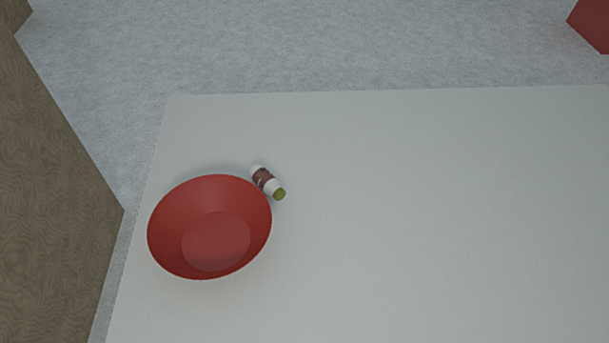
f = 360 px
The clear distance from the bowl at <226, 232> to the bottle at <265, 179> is 47 mm.
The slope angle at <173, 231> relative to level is 54 degrees.
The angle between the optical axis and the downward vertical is 40 degrees.
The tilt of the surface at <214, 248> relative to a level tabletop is 0 degrees.
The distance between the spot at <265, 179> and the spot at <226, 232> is 143 mm.
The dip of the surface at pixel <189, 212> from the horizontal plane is 54 degrees.
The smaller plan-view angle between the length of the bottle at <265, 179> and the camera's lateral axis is 49 degrees.
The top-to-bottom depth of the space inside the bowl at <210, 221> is 72 mm.
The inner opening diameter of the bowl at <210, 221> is 238 mm.
